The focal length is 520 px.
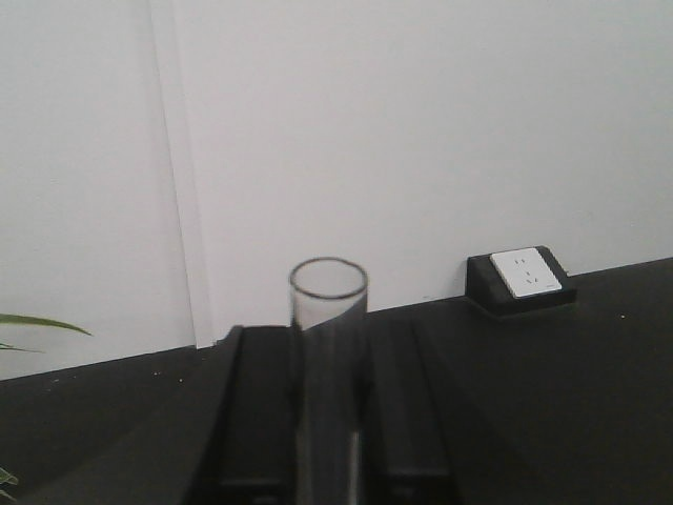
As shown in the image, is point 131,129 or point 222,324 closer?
point 131,129

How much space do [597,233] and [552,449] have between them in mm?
518

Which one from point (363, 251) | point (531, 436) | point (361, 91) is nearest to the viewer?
point (531, 436)

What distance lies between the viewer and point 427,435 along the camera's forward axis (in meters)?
0.082

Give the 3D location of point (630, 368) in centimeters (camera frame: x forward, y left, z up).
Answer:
(65.6, -38.2, -17.4)

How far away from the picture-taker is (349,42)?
70.3cm

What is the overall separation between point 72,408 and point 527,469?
664 mm

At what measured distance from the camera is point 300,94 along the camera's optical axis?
70.2 centimetres

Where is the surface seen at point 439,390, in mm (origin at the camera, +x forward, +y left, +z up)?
(93, -20, -29)

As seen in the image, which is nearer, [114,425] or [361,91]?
[114,425]

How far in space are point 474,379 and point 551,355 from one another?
12.4cm

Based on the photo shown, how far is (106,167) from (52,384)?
0.941ft

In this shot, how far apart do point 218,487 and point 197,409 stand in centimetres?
1.5

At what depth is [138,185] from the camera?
2.196 ft

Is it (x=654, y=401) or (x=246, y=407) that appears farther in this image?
(x=654, y=401)

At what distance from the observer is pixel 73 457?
1.789ft

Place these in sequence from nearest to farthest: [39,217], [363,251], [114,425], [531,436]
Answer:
1. [531,436]
2. [114,425]
3. [39,217]
4. [363,251]

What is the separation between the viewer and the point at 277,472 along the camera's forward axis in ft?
0.254

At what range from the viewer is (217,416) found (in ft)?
0.276

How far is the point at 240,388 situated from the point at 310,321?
0.018 m

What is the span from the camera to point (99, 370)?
27.47 inches

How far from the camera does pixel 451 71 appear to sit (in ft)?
2.489

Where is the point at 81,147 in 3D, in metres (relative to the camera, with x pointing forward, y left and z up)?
(0.638, 0.296, 0.100)
